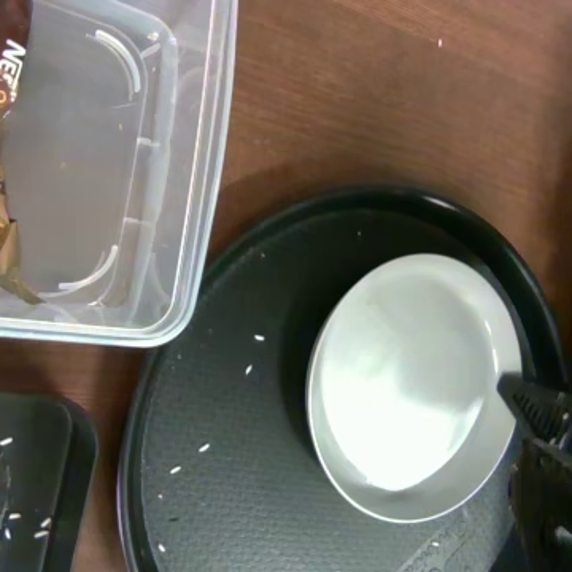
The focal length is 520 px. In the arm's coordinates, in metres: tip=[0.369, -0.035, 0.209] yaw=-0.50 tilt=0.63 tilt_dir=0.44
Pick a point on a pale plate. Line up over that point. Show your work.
Pale plate: at (417, 350)
Spot straight below the gripper: (114, 357)
Offset right in the picture ≈ 0.216 m
Offset up in the picture ≈ -0.001 m
Picture right, in the arm's axes = (cos(yaw), sin(yaw)) = (cos(-0.50), sin(-0.50)) = (0.878, -0.479)
Picture up, in the arm's axes = (-sin(yaw), cos(yaw)) = (0.479, 0.878)
Move = offset right × picture right + offset up × picture up = 0.216 × (0.878, -0.479) + (-0.001) × (0.479, 0.878) = (0.189, -0.104) m
Target = tip + move = (0.369, -0.035) + (0.189, -0.104) = (0.558, -0.139) m
Distance to move = √(0.189² + (-0.104)²) = 0.216 m
Lined up to begin with (within 0.02 m)? 0.216 ≥ 0.02, so no
